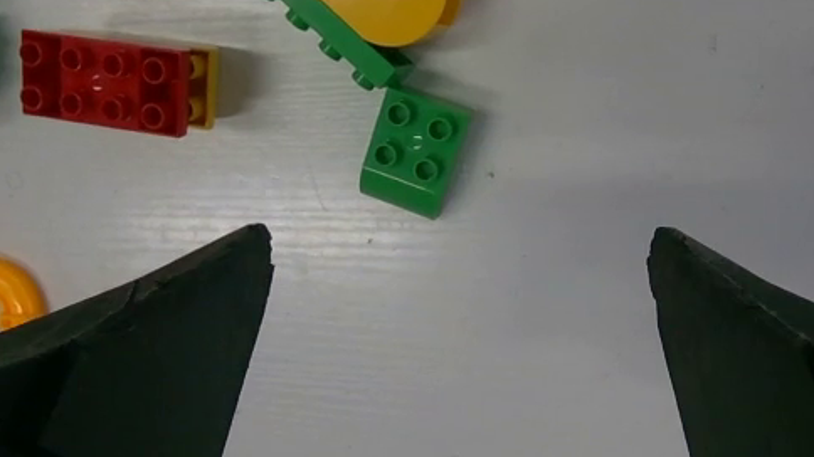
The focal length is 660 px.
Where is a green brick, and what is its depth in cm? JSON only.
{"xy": [419, 152], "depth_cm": 24.6}
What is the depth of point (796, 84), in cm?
24.2
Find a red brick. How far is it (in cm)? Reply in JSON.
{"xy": [110, 79], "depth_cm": 23.6}
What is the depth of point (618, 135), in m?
0.254
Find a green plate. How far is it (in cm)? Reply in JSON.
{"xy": [328, 21], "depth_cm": 22.9}
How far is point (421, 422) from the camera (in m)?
0.288
